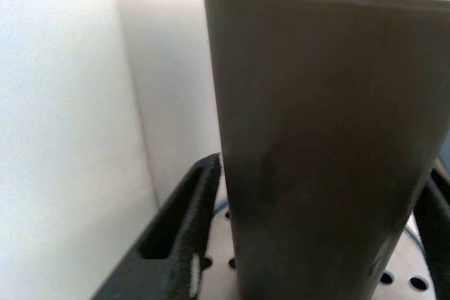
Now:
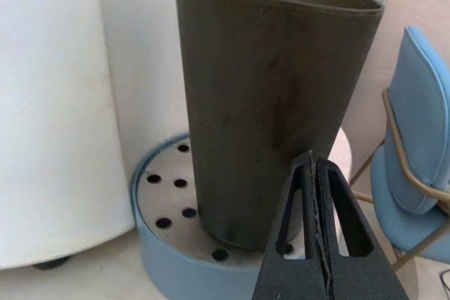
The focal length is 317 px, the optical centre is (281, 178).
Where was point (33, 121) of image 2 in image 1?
[48, 221]
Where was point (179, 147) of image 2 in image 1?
[225, 215]
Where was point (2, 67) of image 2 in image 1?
[3, 161]
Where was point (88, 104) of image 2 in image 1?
[116, 188]
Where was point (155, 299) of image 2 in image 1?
out of view
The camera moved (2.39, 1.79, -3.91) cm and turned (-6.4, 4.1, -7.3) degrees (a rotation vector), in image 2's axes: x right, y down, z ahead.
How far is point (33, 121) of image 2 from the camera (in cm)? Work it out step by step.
In image 1: (48, 221)
Lens distortion: small
Corrected for the turn = (48, 221) rotated by (6.4, -4.1, 7.3) degrees = (11, 154)
Shift in y = 154 - 121 = 33 px
Pixels from centre = 154 - 178 = -24 px
Depth = (focal length * move down - pixels from centre * move ahead) / shift = (317 * 1.79 - (-24) * (-3.91)) / 33 = (567.43 - 93.84) / 33 = 473.59 / 33 = 14.4 cm
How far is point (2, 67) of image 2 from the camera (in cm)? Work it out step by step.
In image 1: (3, 161)
Lens distortion: small
Corrected for the turn = (3, 161) rotated by (6.4, -4.1, 7.3) degrees = (-39, 83)
Shift in x = -39 - 2 = -41 px
Pixels from centre = -39 - 281 = -320 px
Depth = (focal length * move right - pixels from centre * move ahead) / shift = (317 * 2.39 - (-320) * (-3.91)) / (-41) = (757.63 - 1251.2) / (-41) = -493.57 / (-41) = 12.0 cm
